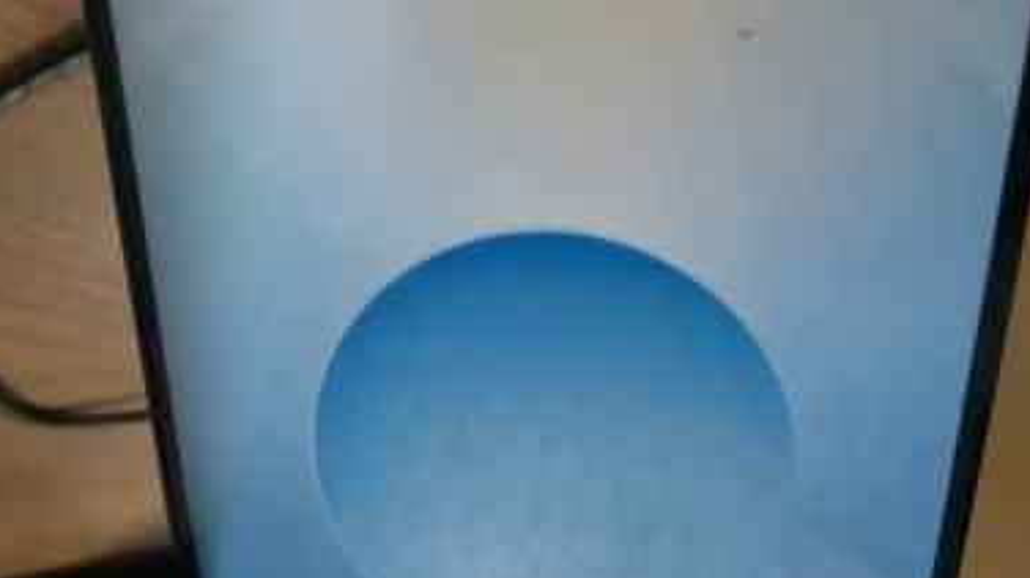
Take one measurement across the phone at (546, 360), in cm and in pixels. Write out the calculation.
Real span ~ 7.6 cm
Edges: (146, 360), (995, 360)
Span in pixels = 995 - 146 = 849 px
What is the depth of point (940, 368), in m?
0.08
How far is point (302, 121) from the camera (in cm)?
7.2
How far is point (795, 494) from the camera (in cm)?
8.2
